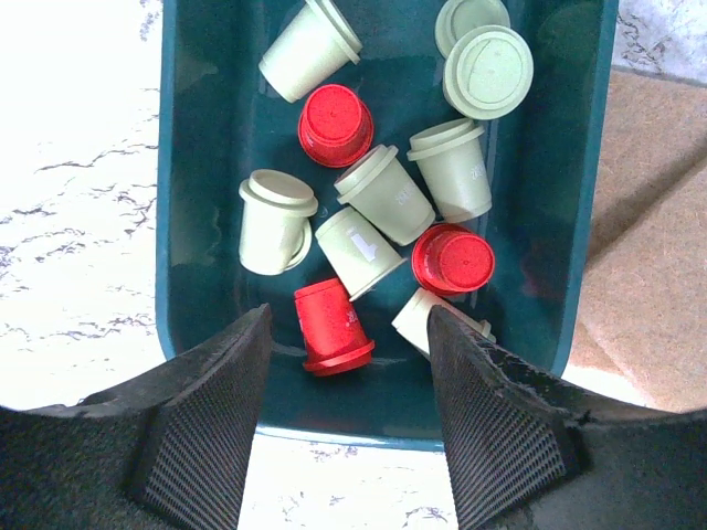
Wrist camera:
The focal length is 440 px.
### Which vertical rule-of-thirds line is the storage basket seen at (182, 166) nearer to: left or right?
left

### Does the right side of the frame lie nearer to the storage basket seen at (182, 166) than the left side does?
no

